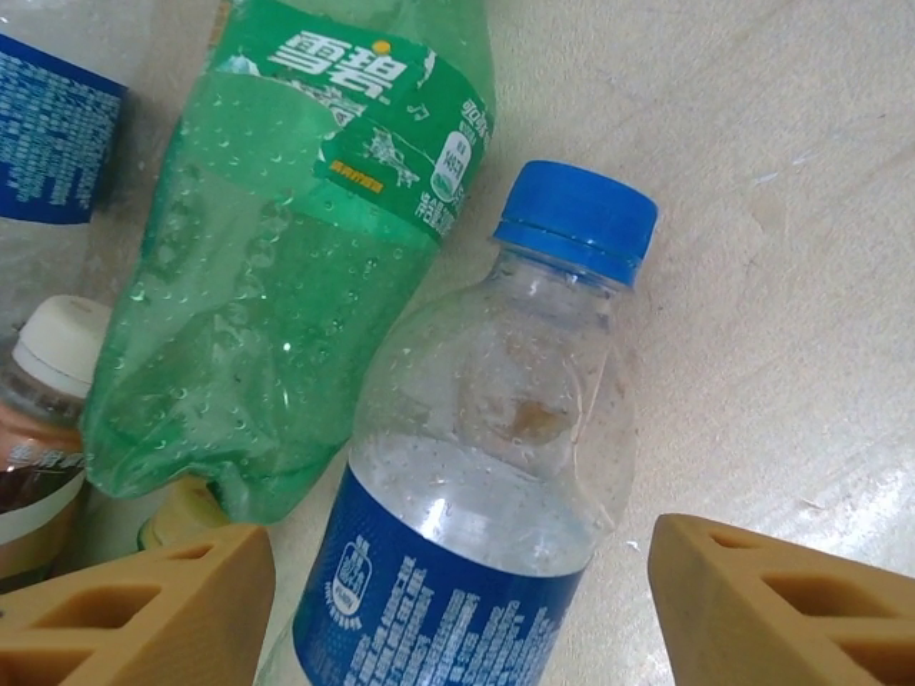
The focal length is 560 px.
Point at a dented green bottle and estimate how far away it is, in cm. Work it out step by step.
Location: (288, 285)
Opposite edges: (157, 190), (412, 295)
Apparent size = √((412 − 157)² + (295 − 190)²) = 276 px
Real size ≈ 5.5 cm
Depth = focal length × real size / apparent size = 560 × 5.5 / 276 = 11.2 cm
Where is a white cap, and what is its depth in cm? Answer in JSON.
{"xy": [66, 343], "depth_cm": 14.7}
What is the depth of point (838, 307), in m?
0.131
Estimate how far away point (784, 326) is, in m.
0.135
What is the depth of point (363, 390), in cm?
12.4
